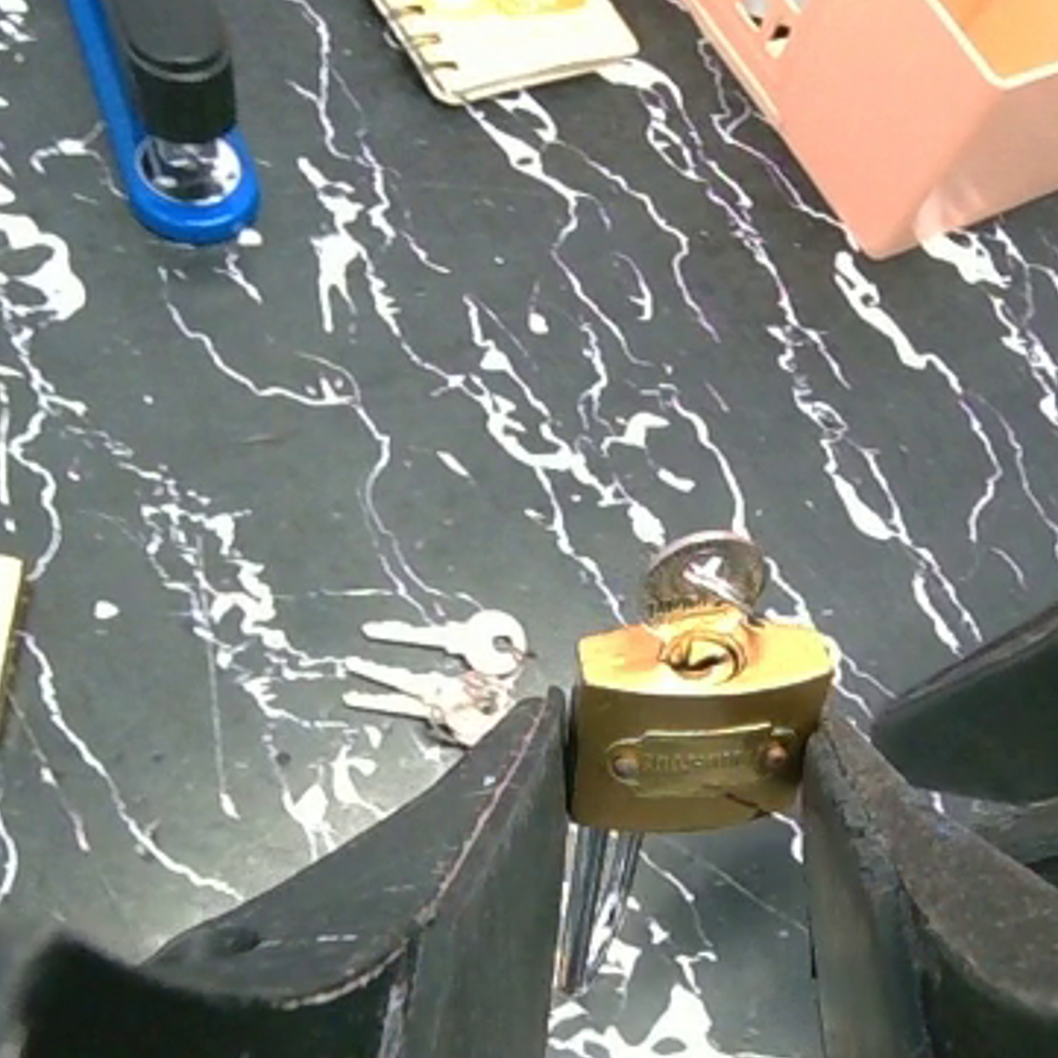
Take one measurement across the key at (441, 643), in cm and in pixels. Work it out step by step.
Actual size ≈ 3.8 cm
Edge pixels: (385, 643), (526, 643)
Apparent size = 526 − 385 = 141 px
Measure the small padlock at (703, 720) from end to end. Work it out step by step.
Actual size ≈ 2.8 cm
Edge pixels: (574, 713), (811, 727)
Apparent size = √((811 − 574)² + (727 − 713)²) = 237 px
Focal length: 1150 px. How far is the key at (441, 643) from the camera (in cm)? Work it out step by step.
Depth = focal length × actual size / apparent size = 1150 × 3.8 / 141 = 31.0 cm
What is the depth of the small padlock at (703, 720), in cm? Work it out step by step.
Depth = focal length × actual size / apparent size = 1150 × 2.8 / 237 = 13.6 cm
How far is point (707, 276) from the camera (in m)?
0.399
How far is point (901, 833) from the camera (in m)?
0.098
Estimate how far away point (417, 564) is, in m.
0.327
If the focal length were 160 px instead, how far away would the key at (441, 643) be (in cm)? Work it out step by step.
Depth = focal length × actual size / apparent size = 160 × 3.8 / 141 = 4.3 cm
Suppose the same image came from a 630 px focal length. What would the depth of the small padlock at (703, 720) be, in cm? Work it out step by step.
Depth = focal length × actual size / apparent size = 630 × 2.8 / 237 = 7.4 cm
